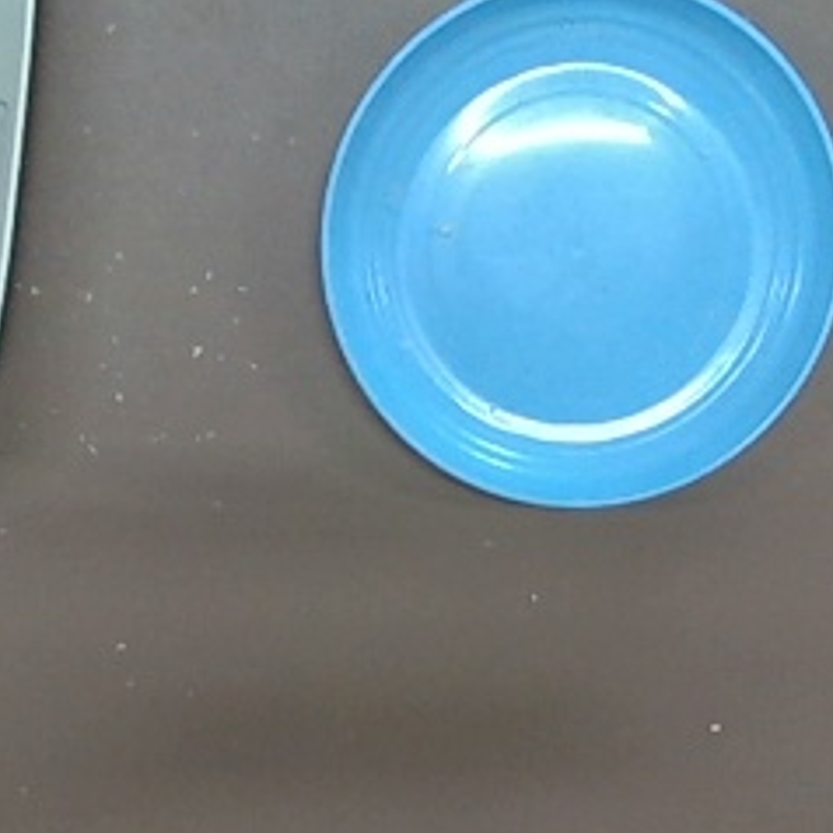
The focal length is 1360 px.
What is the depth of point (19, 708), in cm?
57.6
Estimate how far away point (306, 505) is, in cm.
55.7
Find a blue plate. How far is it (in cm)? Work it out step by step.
Location: (589, 208)
Opposite edges: (396, 427), (775, 49)
Size in the image = √((775 − 396)² + (427 − 49)²) = 535 px
Physical size ≈ 19.7 cm
Distance = focal length × physical size ÷ size in the image = 1360 × 19.7 ÷ 535 = 50.1 cm
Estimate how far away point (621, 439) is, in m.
0.540
